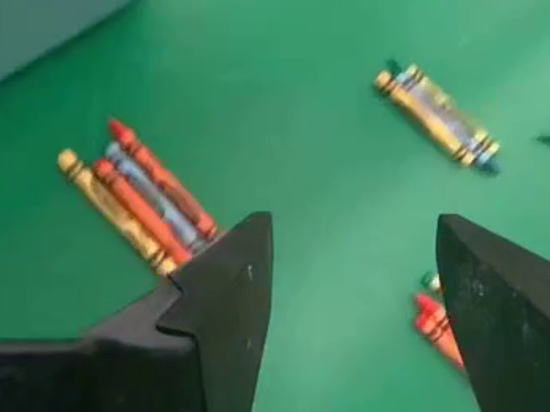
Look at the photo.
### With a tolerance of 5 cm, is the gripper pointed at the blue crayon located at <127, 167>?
no

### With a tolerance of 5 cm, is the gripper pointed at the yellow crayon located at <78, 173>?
no

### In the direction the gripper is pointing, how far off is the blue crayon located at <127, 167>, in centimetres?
approximately 14.7 cm

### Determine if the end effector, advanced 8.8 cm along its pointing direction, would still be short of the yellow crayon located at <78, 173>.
yes

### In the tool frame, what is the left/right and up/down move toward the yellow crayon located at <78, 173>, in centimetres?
12.7 cm left, 4.6 cm down

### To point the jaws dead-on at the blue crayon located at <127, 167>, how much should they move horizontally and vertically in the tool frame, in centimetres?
10.5 cm left, 4.5 cm down

